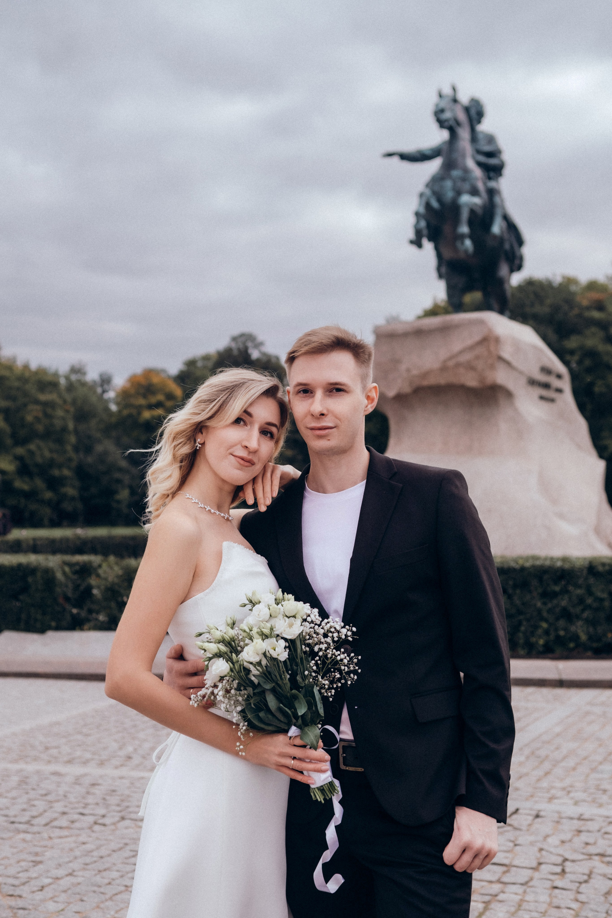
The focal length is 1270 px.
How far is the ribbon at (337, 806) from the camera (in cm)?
225.0
